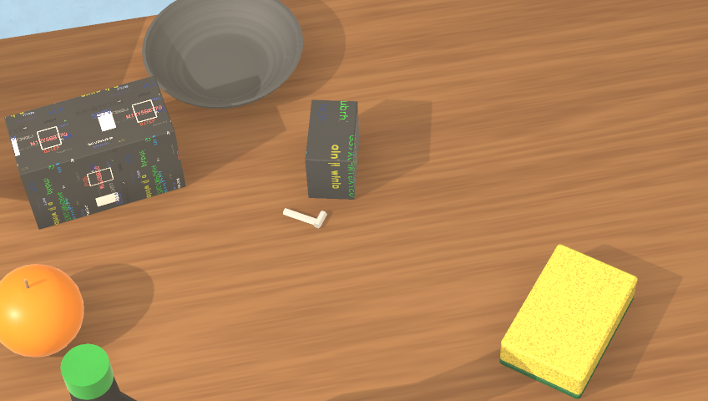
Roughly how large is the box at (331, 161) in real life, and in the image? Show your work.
Physical size: about 8.4 cm
Edges: (330, 198), (334, 100)
Size in the image = sqrt((334 - 330)^2 + (198 - 100)^2) = 98 px
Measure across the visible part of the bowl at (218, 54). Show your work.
Physical size: about 14.2 cm
Edges: (142, 54), (300, 54)
Size in the image = 300 - 142 = 158 px
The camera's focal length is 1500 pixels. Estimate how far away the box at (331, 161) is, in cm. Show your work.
Distance = focal length * physical size / size in the image = 1500 * 8.4 / 98 = 128.6 cm
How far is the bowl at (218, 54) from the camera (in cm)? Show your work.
Distance = focal length * physical size / size in the image = 1500 * 14.2 / 158 = 134.8 cm
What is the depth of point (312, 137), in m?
1.250
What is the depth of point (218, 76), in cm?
135.9
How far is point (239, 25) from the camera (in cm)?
138.9
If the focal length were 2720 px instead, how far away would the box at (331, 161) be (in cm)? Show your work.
Distance = focal length * physical size / size in the image = 2720 * 8.4 / 98 = 233.1 cm
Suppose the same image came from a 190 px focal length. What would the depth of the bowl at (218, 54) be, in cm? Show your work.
Distance = focal length * physical size / size in the image = 190 * 14.2 / 158 = 17.1 cm
